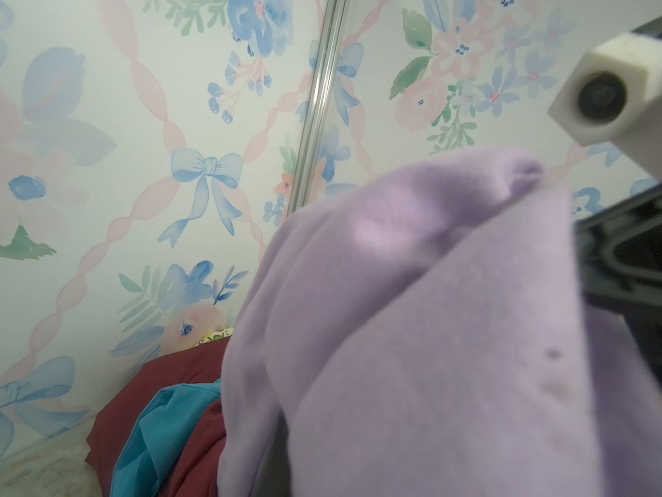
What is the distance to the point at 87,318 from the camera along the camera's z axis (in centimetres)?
37.2

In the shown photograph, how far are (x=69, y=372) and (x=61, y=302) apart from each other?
110 mm

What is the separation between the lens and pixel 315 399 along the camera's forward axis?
0.213 feet

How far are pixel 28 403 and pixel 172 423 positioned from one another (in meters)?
0.253

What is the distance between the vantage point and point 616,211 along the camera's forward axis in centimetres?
8.1

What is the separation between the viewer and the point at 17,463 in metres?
0.311

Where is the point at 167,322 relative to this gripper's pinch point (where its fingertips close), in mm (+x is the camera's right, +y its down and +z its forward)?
(-298, 76, 396)

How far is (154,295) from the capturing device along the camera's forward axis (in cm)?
45.4

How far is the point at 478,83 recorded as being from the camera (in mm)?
498

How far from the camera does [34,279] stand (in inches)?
12.26

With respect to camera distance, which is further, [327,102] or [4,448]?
[327,102]

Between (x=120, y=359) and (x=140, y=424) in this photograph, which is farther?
(x=120, y=359)

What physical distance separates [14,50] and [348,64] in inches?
21.25

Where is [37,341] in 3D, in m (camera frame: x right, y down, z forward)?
(-0.392, 0.115, 0.329)

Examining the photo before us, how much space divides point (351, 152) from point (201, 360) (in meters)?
0.499

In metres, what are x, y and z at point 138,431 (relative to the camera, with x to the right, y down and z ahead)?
(-0.212, 0.187, 0.280)

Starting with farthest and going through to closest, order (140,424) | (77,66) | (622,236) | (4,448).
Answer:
(4,448)
(77,66)
(140,424)
(622,236)

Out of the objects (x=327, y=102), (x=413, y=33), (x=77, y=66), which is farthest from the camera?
(x=327, y=102)

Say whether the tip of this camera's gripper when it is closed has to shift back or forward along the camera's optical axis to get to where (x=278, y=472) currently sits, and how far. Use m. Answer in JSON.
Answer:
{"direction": "back", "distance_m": 0.032}

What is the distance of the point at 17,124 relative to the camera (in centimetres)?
27.0

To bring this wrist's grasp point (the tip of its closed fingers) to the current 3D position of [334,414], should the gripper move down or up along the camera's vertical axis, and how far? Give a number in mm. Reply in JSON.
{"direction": "up", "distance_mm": 19}

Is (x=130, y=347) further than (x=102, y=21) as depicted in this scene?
Yes

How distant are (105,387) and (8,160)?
341 millimetres

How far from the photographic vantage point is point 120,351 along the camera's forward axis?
16.79 inches

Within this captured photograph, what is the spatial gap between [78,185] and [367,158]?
0.503 m

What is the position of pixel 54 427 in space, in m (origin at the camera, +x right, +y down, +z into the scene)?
(-0.415, 0.250, 0.368)

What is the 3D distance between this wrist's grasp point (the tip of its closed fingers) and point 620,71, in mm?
164
